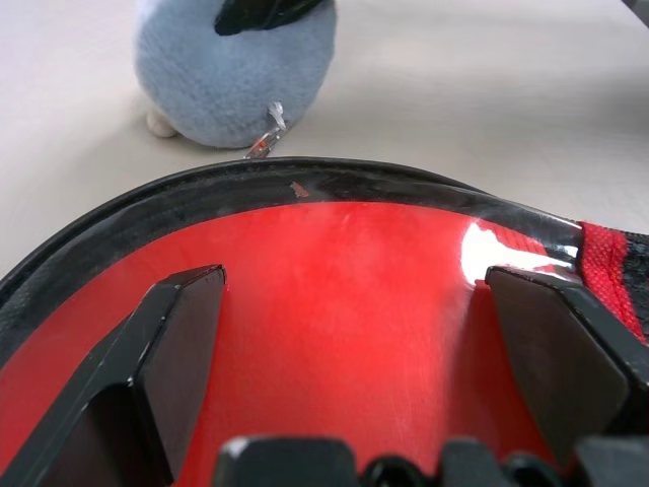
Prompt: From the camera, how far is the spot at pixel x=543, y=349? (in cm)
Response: The spot at pixel x=543, y=349 sits about 7.9cm away.

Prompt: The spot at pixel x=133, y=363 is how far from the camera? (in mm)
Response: About 60mm from the camera.

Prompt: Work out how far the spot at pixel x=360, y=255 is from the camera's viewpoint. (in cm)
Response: Maybe 11.4cm.

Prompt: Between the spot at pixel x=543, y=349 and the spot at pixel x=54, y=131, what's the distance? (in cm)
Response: Approximately 20.7cm.

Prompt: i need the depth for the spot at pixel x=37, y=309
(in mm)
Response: Looks like 101mm.

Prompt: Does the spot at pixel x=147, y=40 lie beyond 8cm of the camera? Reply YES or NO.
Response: YES

